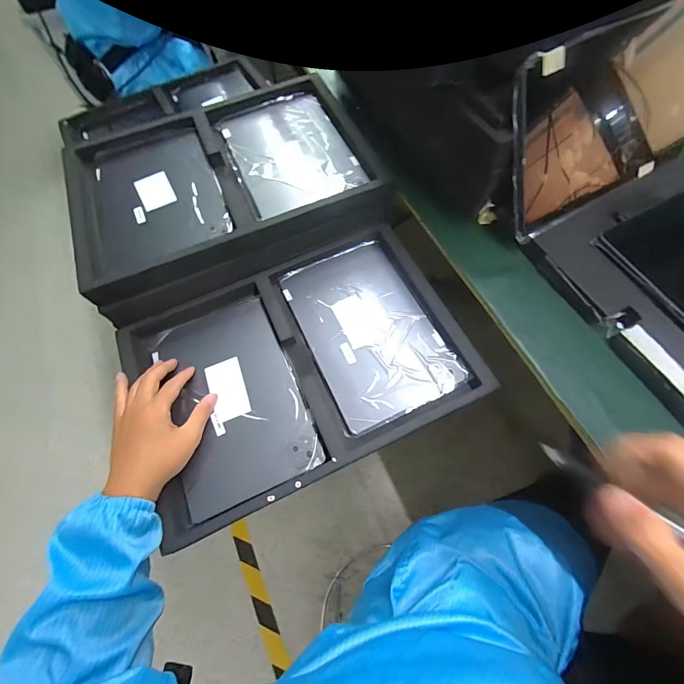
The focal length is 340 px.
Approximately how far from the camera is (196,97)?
78.2 centimetres

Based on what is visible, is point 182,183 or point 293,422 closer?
point 293,422

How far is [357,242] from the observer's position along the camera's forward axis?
21.08 inches

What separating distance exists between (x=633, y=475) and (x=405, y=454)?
88.1 centimetres

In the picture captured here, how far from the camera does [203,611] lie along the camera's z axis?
88.8 cm

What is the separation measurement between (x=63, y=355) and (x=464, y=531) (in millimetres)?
1367

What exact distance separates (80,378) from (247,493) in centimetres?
119.6

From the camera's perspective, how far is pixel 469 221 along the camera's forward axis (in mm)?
455

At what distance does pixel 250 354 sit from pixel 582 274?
0.424 metres

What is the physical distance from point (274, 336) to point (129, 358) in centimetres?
19.9

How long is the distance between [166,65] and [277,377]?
0.928 metres

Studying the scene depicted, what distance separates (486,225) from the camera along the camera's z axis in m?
0.455

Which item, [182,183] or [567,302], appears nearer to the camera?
[567,302]

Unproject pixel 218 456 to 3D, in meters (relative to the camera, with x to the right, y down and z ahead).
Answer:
(-0.153, 0.141, 0.415)

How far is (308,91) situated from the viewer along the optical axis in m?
0.584

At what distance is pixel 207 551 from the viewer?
933 millimetres

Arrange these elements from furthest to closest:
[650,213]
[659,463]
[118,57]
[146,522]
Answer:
[118,57]
[650,213]
[146,522]
[659,463]

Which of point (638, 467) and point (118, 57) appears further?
point (118, 57)

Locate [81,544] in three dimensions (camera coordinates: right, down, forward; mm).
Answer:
(-246, 191, 318)

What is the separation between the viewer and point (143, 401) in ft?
1.302

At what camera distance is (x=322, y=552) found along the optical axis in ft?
3.230

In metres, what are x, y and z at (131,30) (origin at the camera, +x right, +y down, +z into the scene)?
(-0.498, -0.738, 0.797)

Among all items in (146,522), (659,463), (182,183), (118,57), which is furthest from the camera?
(118,57)
